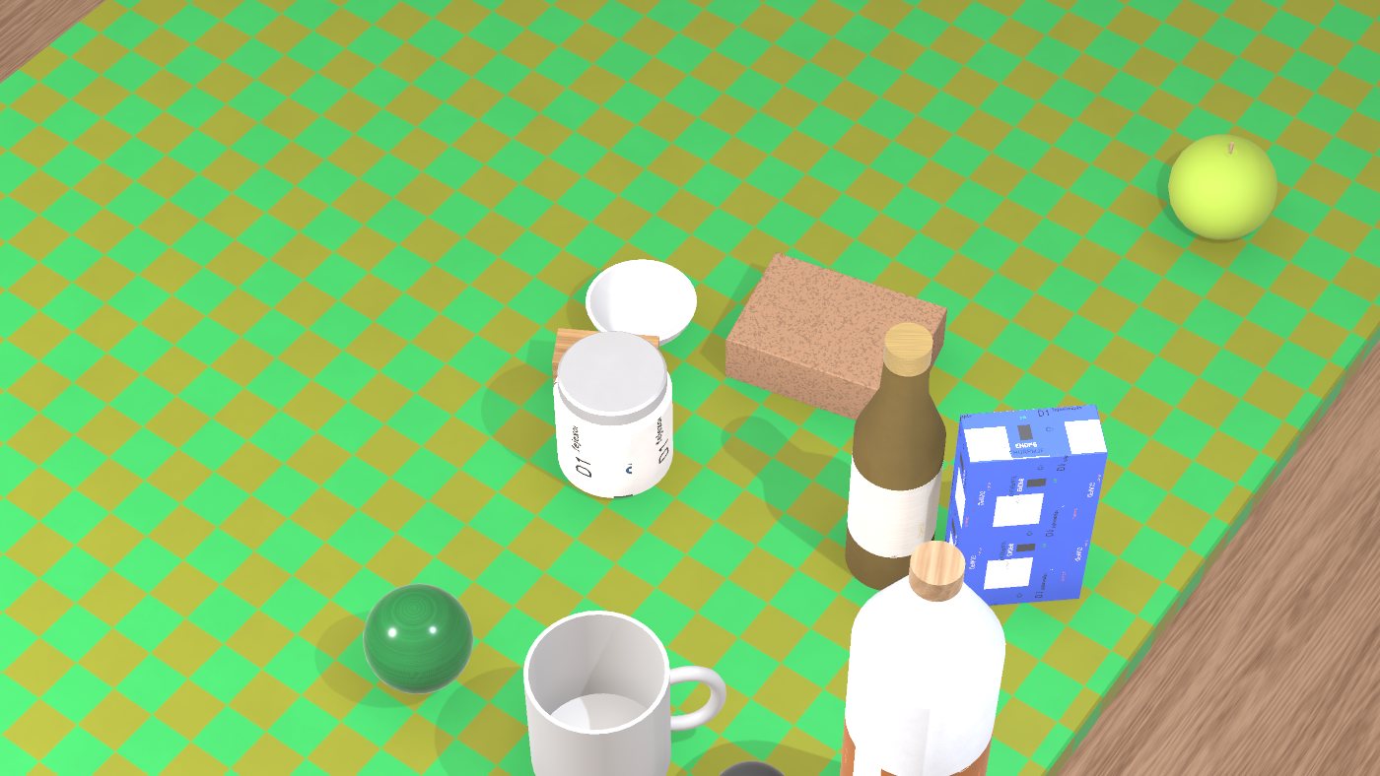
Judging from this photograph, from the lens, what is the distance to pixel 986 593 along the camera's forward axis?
1.789 m

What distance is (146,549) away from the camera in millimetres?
1833

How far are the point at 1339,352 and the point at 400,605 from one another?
72.0 cm

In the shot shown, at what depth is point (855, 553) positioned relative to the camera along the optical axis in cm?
179.8

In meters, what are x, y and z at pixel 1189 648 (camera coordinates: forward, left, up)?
(2.621, -0.494, -0.258)

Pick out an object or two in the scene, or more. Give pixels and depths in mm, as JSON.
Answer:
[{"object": "ball", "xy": [418, 638], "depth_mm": 1707}, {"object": "mug", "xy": [604, 692], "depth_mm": 1753}]

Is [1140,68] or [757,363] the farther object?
[1140,68]

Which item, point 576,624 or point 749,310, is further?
point 749,310

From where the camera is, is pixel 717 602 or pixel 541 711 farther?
pixel 717 602

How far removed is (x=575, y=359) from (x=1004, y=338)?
0.340m

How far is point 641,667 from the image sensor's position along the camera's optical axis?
5.616ft

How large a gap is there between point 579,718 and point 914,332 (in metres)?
0.342

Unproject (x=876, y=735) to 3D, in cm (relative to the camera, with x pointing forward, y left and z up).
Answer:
(152.0, -10.7, -19.9)

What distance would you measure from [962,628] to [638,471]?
16.61 inches

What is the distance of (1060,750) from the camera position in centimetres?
173.0

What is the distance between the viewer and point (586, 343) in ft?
5.984

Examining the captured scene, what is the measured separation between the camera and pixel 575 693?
68.77 inches

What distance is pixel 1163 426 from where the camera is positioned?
189.9cm
